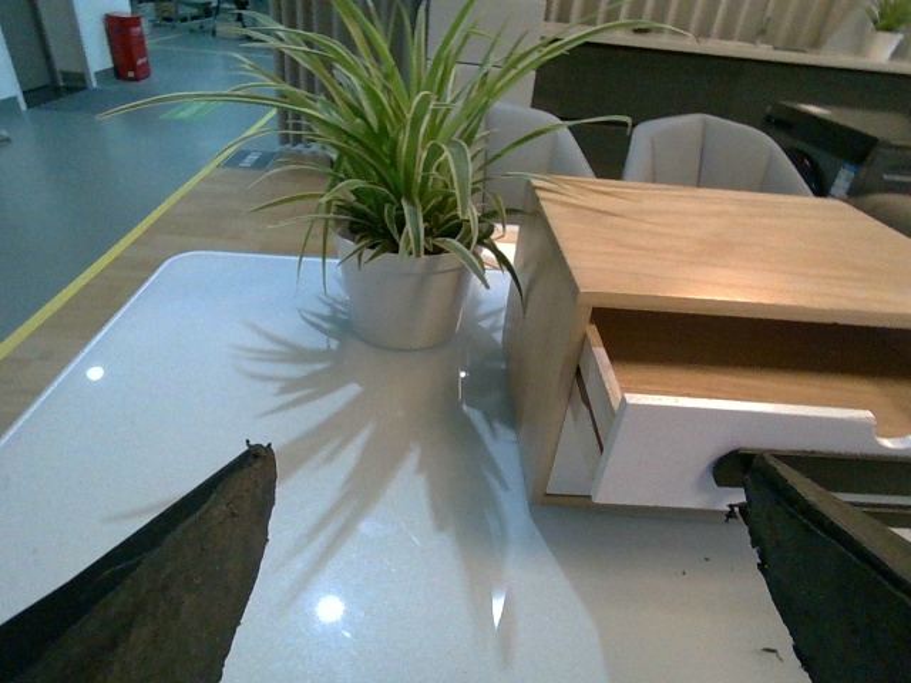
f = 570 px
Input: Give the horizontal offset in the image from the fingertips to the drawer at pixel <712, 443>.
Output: 13.3cm right
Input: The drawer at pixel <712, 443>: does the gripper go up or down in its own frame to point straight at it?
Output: down
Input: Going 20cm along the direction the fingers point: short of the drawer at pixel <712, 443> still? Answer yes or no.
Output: no
